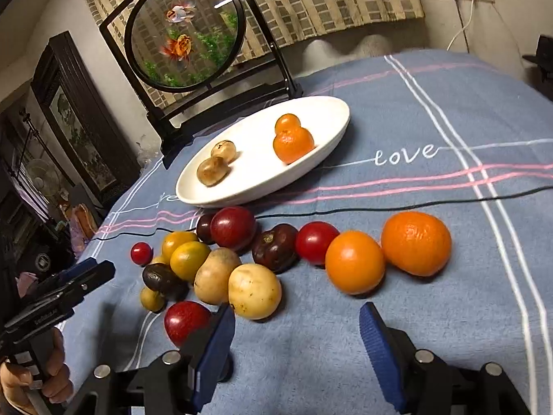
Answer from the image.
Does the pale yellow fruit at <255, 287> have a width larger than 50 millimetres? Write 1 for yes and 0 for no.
0

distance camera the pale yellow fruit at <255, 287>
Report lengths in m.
Close to 0.157 metres.

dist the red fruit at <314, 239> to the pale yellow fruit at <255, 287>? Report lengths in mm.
Roughly 52 millimetres in a straight line.

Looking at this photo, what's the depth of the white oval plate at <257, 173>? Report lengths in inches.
Close to 12.0 inches.

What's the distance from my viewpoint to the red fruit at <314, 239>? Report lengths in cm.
Estimated at 17.3 centimetres.

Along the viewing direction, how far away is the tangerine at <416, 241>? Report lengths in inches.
Its depth is about 5.0 inches.

